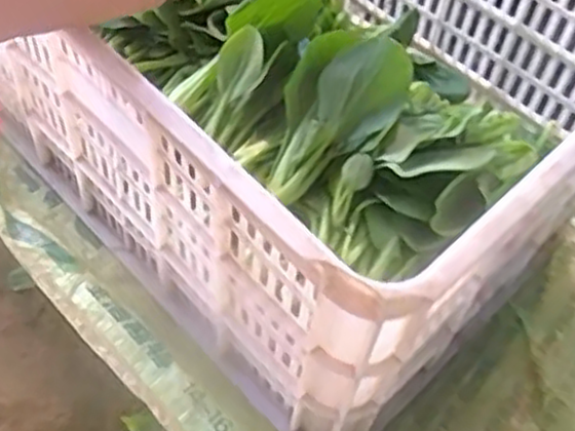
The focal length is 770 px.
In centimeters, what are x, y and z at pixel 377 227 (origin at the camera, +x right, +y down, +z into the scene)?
(7.5, 0.9, 65.6)

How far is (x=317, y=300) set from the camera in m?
0.50

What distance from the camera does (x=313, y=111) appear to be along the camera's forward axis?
0.68 m

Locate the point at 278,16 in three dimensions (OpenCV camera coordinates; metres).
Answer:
(-0.009, -0.192, 0.733)

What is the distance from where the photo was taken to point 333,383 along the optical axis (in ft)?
1.89

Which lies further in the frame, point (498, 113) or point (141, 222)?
point (498, 113)

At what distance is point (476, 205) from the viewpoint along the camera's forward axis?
0.63m

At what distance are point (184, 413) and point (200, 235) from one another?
166 mm

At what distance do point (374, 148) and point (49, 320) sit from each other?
359mm

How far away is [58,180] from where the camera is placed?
32.70 inches

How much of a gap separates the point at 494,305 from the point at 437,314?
245mm

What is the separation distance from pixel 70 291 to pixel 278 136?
0.782 ft

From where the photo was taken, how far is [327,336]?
53.5 cm

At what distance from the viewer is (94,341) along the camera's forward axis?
2.293 feet

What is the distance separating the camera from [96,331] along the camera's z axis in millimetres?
700

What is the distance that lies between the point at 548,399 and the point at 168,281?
360mm

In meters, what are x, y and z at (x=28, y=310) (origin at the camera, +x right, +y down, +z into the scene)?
(-0.254, 0.092, 0.758)

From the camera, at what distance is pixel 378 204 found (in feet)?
2.17
